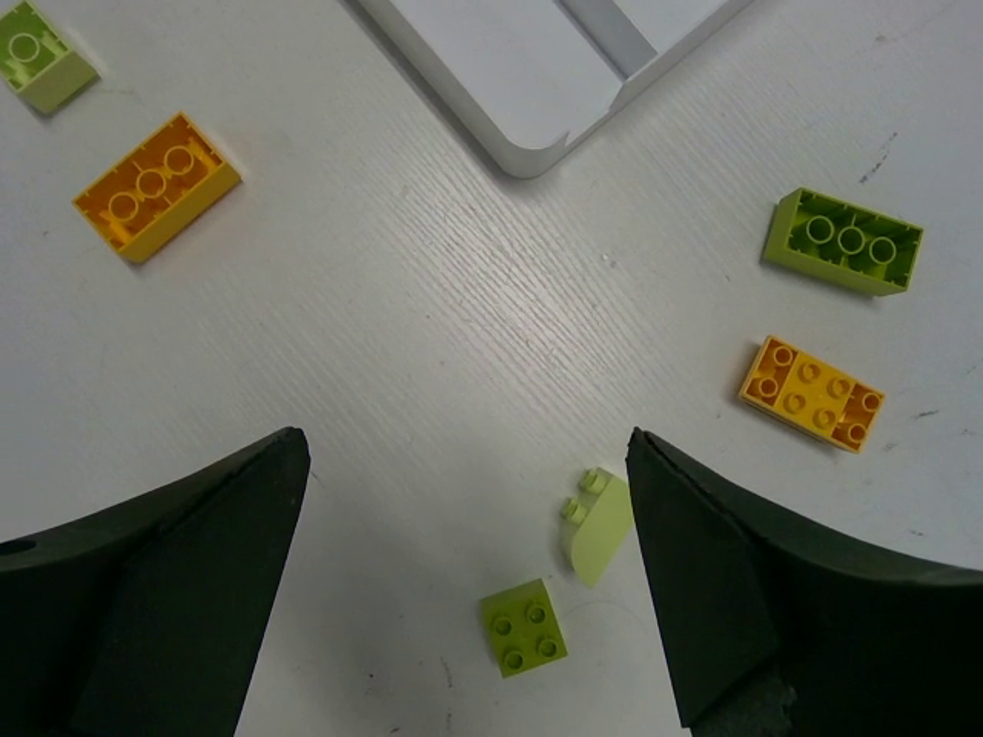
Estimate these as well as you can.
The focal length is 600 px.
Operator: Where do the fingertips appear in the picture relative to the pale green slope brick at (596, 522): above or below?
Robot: above
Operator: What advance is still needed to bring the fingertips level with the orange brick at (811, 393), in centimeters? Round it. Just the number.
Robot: 9
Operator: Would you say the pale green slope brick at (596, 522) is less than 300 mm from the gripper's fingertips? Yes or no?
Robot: yes
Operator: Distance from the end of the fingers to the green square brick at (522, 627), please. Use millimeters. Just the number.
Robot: 154
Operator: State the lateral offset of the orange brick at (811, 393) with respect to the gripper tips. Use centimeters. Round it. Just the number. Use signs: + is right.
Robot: 16
